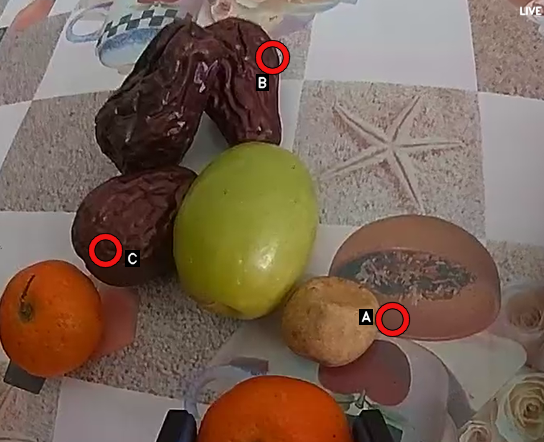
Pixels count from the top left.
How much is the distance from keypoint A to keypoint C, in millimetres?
84mm.

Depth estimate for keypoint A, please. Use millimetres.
136mm.

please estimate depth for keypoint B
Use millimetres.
164mm.

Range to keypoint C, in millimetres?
136mm.

